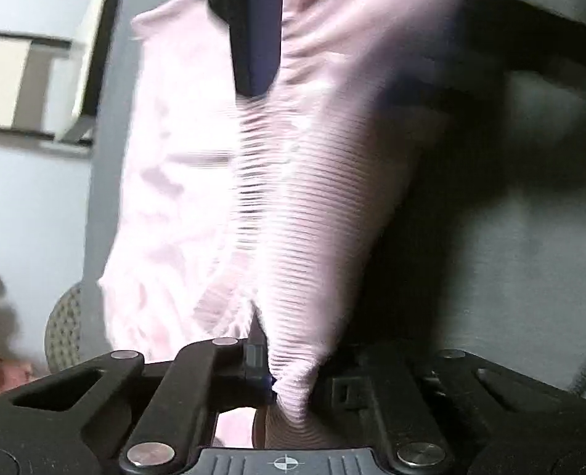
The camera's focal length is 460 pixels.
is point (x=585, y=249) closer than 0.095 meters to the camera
no
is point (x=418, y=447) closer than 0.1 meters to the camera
yes
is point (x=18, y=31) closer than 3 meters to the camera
yes
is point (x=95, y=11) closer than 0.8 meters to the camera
no
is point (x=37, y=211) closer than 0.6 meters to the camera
no
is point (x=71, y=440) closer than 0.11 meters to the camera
yes
